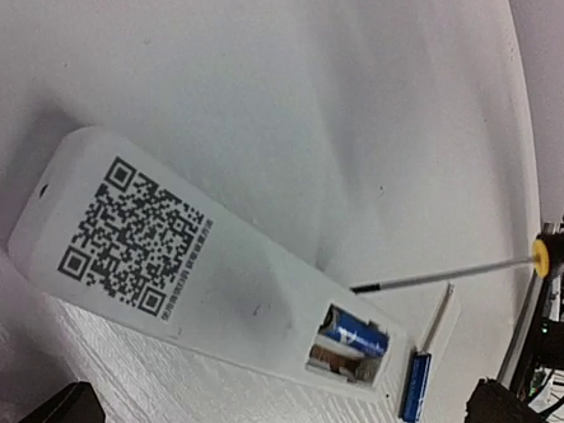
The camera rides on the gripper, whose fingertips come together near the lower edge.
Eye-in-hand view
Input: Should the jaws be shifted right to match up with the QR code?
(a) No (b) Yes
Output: (a)
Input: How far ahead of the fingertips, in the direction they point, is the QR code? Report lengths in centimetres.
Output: 0.9 centimetres.
